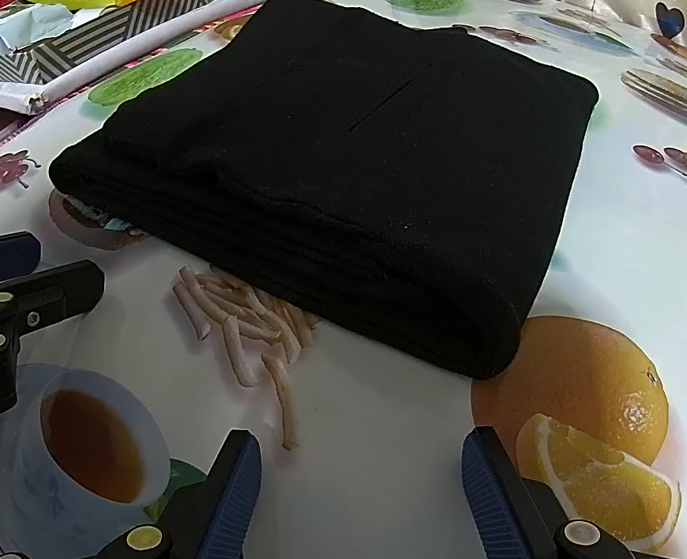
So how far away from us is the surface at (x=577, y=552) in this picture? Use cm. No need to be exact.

6

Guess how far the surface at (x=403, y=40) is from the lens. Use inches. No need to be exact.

9

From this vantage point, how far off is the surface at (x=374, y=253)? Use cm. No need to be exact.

14

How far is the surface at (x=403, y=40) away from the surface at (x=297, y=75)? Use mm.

67

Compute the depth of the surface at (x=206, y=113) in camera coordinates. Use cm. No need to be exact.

19

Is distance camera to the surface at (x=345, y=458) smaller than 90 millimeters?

No

